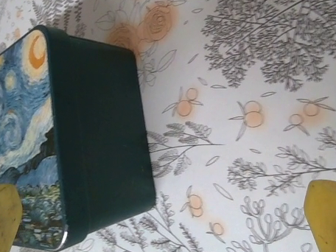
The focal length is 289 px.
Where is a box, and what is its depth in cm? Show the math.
Pixel: (68, 145)
Endpoints: (30, 31), (63, 249)
Size in pixels = sqrt((63 - 30)**2 + (249 - 31)**2) = 220 px
True size ~ 12.6 cm
Distance from the camera = focal length * true size / size in pixels = 289 * 12.6 / 220 = 16.6 cm
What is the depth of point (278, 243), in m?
0.149
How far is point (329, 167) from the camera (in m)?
0.137
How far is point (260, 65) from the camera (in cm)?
16.2
